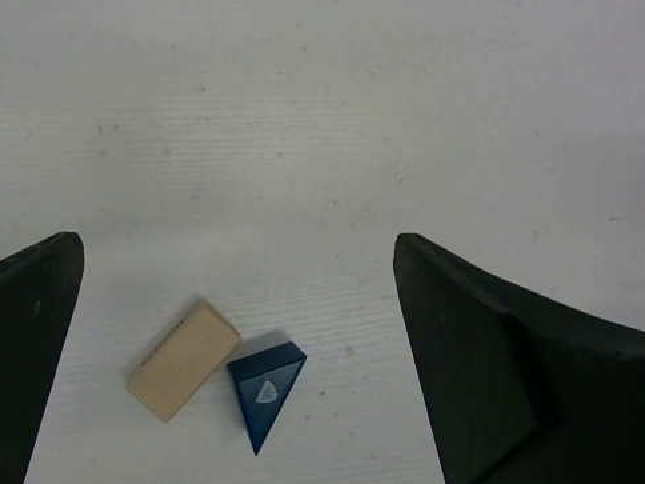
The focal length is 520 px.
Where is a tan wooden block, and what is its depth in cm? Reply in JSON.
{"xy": [183, 360], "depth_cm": 27.3}
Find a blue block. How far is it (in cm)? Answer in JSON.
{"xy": [263, 376], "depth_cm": 26.7}
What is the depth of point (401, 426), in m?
0.313
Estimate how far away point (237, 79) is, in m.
0.296
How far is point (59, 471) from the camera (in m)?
0.273
